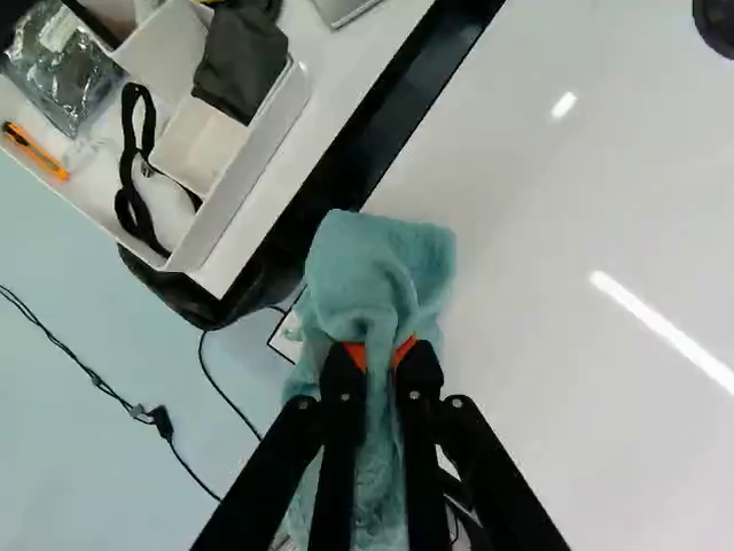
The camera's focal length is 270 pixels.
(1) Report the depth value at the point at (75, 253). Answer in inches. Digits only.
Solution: 43.4
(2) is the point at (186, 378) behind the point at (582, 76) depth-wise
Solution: Yes
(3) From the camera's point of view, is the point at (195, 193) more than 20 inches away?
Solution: No
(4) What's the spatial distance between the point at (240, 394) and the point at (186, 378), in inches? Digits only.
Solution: 9.0
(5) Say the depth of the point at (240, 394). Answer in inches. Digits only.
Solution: 41.8
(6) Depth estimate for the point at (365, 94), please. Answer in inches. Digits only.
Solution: 11.9
